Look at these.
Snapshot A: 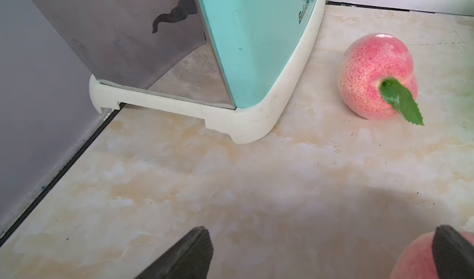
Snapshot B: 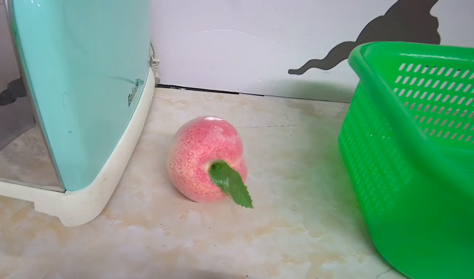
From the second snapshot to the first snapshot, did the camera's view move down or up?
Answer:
down
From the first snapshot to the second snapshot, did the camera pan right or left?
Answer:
right
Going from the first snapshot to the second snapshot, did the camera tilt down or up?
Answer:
up
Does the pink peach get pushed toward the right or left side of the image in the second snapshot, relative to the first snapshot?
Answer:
left
